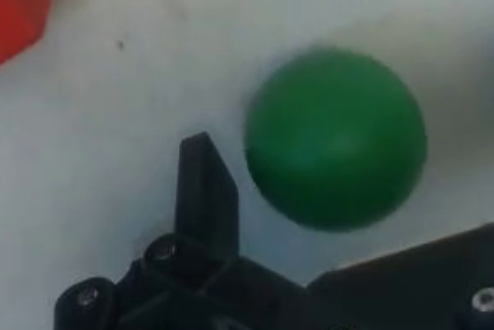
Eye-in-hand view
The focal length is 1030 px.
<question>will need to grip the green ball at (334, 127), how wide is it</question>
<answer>Around 4.1 centimeters, I'd say.</answer>
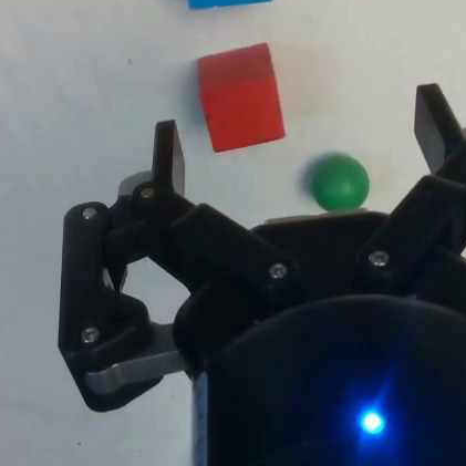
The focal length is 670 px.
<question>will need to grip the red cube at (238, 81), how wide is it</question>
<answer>Around 4.8 centimeters, I'd say.</answer>
